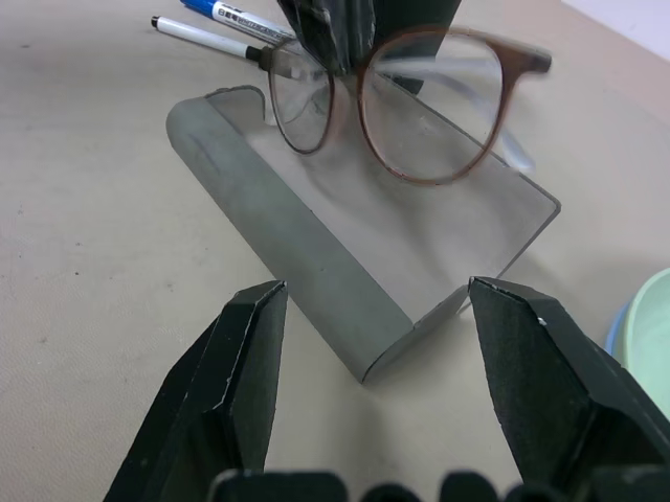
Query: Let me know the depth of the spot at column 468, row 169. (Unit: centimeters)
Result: 17.7 cm
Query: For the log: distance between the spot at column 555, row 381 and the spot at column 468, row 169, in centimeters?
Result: 12.5 cm
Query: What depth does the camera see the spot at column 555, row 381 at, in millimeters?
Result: 67 mm
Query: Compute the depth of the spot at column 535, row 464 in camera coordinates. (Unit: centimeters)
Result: 7.2 cm
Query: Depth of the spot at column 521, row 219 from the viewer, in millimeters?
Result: 170 mm
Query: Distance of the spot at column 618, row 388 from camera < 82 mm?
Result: Yes
